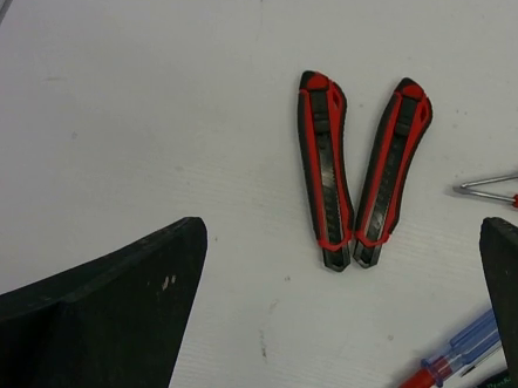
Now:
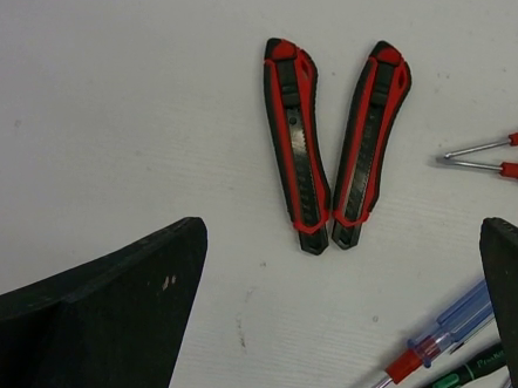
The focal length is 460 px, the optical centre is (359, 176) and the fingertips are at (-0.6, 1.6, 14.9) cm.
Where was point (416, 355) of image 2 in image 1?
[429, 374]
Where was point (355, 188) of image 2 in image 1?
[377, 210]
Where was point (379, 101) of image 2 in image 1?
[402, 132]
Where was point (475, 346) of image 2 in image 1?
[486, 370]
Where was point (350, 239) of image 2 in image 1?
[371, 259]
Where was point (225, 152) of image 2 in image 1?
[258, 172]
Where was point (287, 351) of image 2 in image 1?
[306, 363]
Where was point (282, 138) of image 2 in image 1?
[311, 161]
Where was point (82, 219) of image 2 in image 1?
[124, 227]
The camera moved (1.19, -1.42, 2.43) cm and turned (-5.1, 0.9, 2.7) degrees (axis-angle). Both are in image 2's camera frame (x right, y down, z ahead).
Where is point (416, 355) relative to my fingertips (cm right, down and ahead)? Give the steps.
In image 1: (429, 374)
Lens distortion: small
Corrected for the turn = (429, 374) rotated by (5.1, -0.9, -2.7) degrees = (427, 324)
Shift in y = 324 − 355 = -31 px
Pixels from centre = 324 − 176 = 148 px
Depth = (focal length × move down − pixels from centre × move ahead) ÷ shift = (460 × (-1.42) − 148 × 2.43) ÷ (-31) = (-653.2 − 359.64) ÷ (-31) = -1012.84 ÷ (-31) = 32.7 cm
Right of the camera = (x − centre x) × depth ÷ focal length = (416 − 359) × 32.7 ÷ 460 = 4.1 cm
Down from the camera = (y − centre y) × depth ÷ focal length = (355 − 176) × 32.7 ÷ 460 = 12.7 cm
From the fingertips = (right, down, depth) − fingertips = (4.1, 12.7, 32.7) − (-0.6, 1.6, 14.9) = (4.7, 11.1, 17.8) cm
Would closing now pinch that exact spot? no
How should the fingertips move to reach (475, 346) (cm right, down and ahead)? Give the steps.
In image 1: (486, 370)
Lens distortion: small
Corrected for the turn = (486, 370) rotated by (5.1, -0.9, -2.7) degrees = (482, 317)
Shift in y = 317 − 346 = -29 px
Pixels from centre = 317 − 176 = 141 px
Depth = (focal length × move down − pixels from centre × move ahead) ÷ shift = (460 × (-1.42) − 141 × 2.43) ÷ (-29) = (-653.2 − 342.63) ÷ (-29) = -995.83 ÷ (-29) = 34.3 cm
Right of the camera = (x − centre x) × depth ÷ focal length = (475 − 359) × 34.3 ÷ 460 = 8.6 cm
Down from the camera = (y − centre y) × depth ÷ focal length = (346 − 176) × 34.3 ÷ 460 = 12.7 cm
From the fingertips = (right, down, depth) − fingertips = (8.6, 12.7, 34.3) − (-0.6, 1.6, 14.9) = (9.2, 11.1, 19.4) cm
Would closing now pinch that exact spot? no
